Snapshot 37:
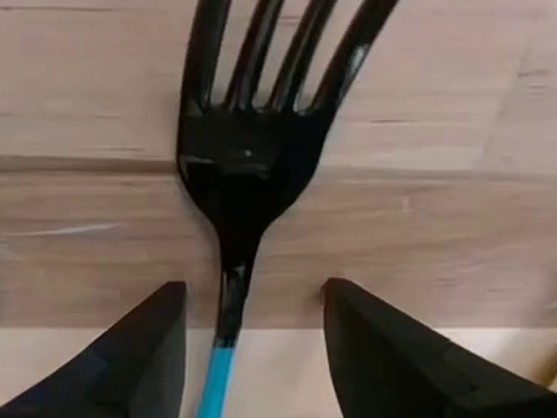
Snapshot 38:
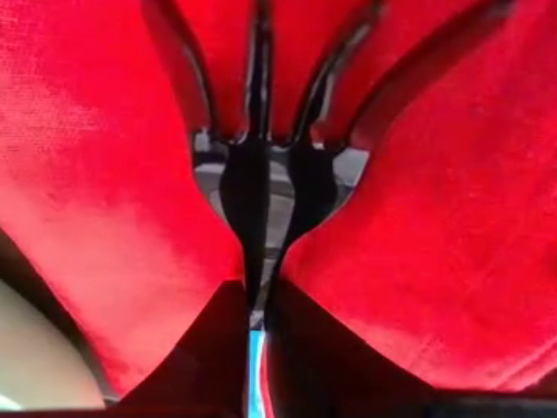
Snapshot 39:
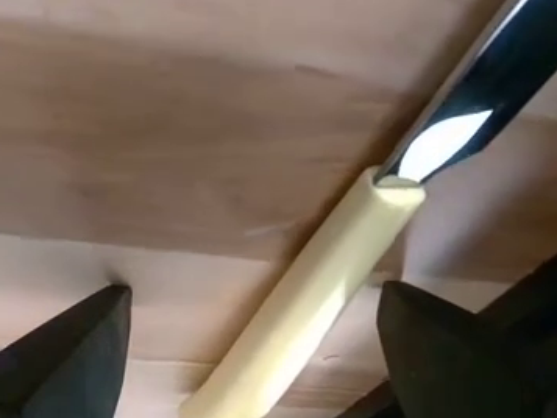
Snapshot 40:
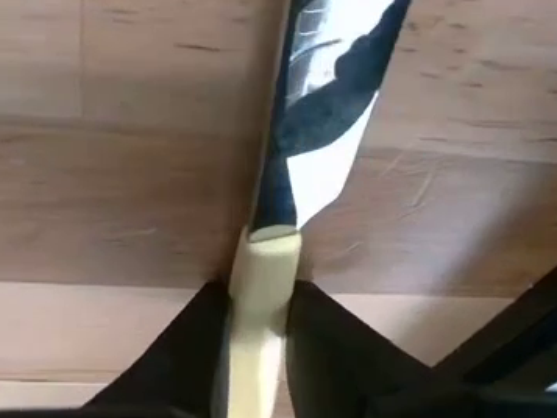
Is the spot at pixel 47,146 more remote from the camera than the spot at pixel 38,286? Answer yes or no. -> no
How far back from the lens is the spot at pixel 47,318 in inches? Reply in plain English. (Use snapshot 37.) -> Its depth is about 4.3 inches.
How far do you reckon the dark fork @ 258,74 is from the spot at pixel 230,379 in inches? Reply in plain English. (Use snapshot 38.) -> Straight line: 1.8 inches.
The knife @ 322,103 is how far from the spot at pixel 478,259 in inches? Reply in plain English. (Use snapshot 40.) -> Estimated: 2.3 inches.
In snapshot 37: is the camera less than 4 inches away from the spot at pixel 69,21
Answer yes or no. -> yes
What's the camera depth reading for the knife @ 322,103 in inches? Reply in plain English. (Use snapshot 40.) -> About 2.6 inches.
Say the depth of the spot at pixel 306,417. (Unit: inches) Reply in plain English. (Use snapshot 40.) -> Estimated at 3.3 inches.
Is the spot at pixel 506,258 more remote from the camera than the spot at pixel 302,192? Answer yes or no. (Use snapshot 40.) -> yes
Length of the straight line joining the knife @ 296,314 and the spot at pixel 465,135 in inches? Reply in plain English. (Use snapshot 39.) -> They're about 1.7 inches apart.
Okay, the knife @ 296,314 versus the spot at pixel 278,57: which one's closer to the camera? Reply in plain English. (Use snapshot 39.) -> The spot at pixel 278,57 is nearer.
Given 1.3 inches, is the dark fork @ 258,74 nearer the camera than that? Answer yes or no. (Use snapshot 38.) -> no
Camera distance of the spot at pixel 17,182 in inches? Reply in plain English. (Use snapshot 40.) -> 2.8 inches from the camera.
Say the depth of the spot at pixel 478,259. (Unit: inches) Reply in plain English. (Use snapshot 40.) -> Looks like 4.3 inches.
